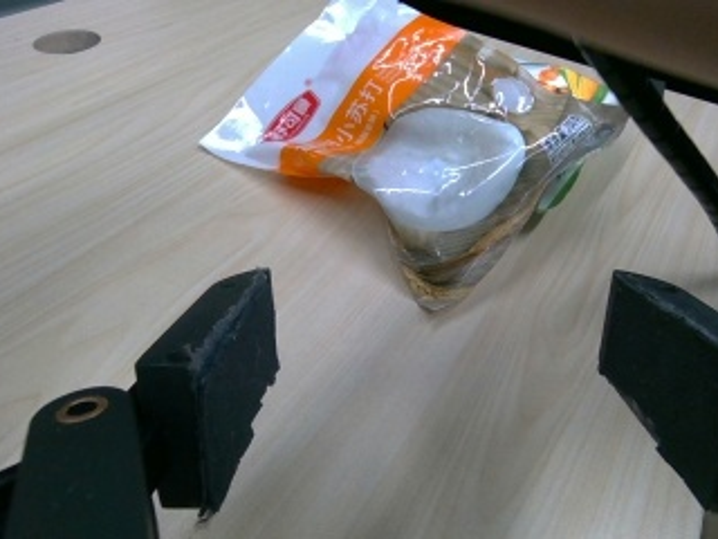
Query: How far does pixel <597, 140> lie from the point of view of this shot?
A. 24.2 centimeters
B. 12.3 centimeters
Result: A
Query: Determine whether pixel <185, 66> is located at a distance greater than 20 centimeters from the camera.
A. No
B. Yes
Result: B
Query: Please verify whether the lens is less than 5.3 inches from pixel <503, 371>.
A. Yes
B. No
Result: B
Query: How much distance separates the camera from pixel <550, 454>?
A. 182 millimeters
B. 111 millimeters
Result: A
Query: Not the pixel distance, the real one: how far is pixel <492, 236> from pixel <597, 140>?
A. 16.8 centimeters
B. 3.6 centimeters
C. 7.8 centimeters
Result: C
